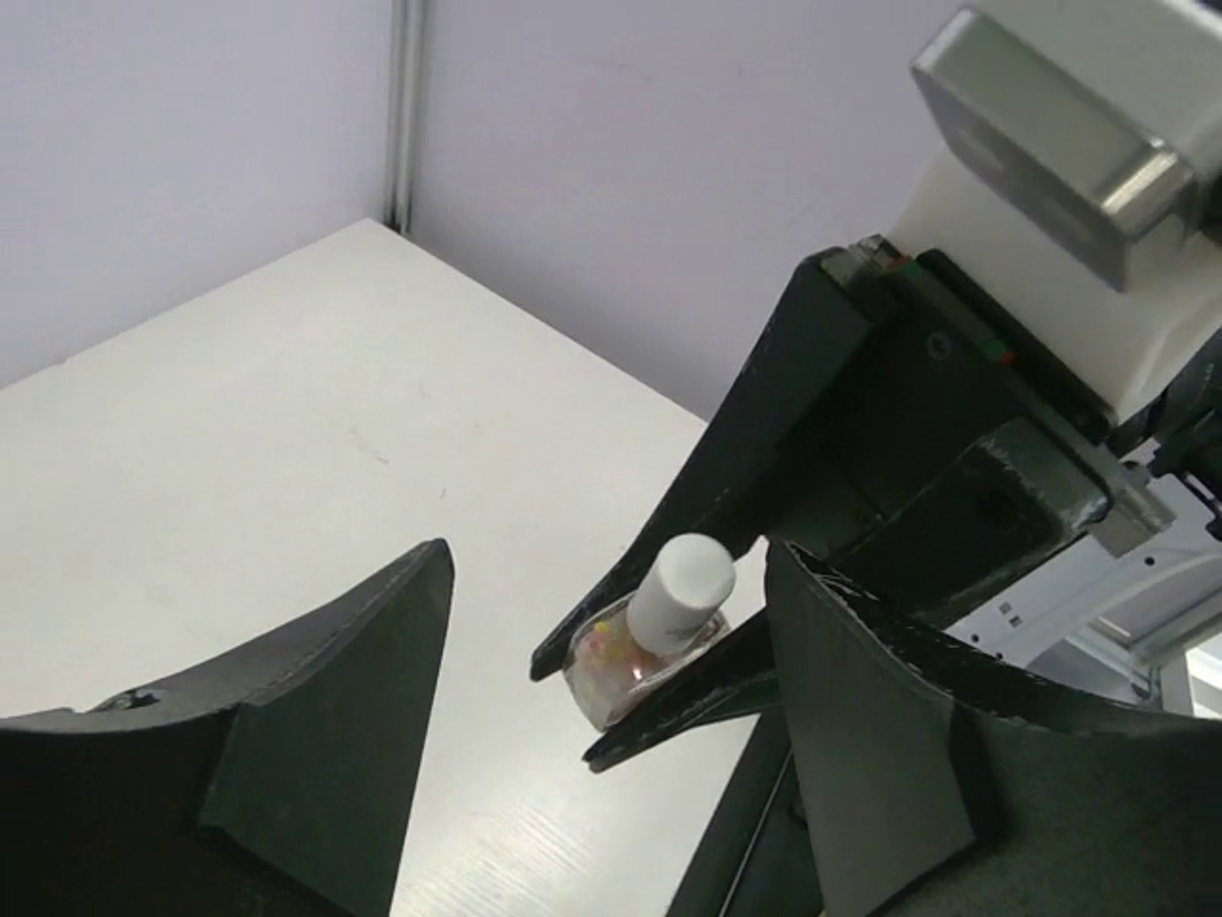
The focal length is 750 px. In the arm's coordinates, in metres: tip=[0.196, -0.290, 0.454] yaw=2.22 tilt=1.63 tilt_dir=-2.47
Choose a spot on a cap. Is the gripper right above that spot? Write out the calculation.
Cap: at (682, 589)
Spot straight below the gripper: (568, 649)
Offset right in the picture: about 0.016 m
Offset up in the picture: about -0.003 m
Picture right, in the arm's axes = (cos(yaw), sin(yaw)) = (cos(2.22), sin(2.22)) = (-0.605, 0.797)
Picture up, in the arm's axes = (-sin(yaw), cos(yaw)) = (-0.797, -0.605)
Move = offset right * picture right + offset up * picture up = 0.016 * (-0.605, 0.797) + (-0.003) * (-0.797, -0.605) = (-0.007, 0.015) m
Target = tip + move = (0.196, -0.290) + (-0.007, 0.015) = (0.189, -0.275) m
Distance to move = sqrt((-0.007)^2 + 0.015^2) = 0.017 m
Lined up (within 0.02 m)? 0.017 < 0.02, so yes
